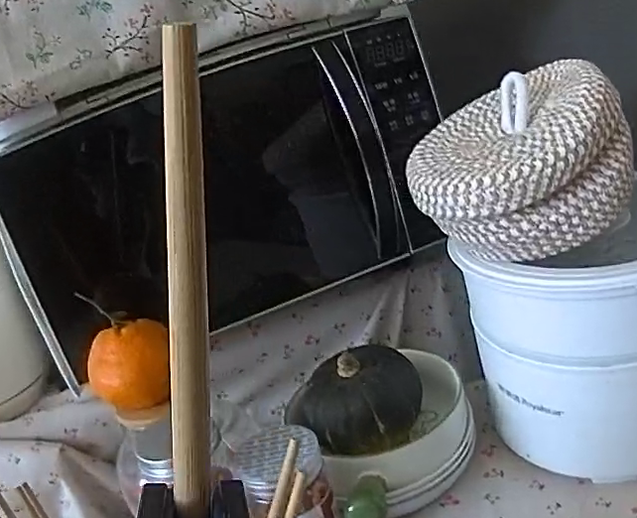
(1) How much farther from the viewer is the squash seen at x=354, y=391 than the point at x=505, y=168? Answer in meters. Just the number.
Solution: 0.10
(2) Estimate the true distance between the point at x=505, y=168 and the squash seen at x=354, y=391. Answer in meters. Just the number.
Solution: 0.20
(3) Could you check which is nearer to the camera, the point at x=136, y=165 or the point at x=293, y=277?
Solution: point at x=136, y=165
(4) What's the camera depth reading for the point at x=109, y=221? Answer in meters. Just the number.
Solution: 0.53
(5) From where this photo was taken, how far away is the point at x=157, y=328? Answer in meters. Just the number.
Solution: 0.47
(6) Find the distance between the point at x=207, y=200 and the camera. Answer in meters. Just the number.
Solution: 0.56
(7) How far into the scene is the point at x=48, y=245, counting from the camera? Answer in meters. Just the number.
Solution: 0.52
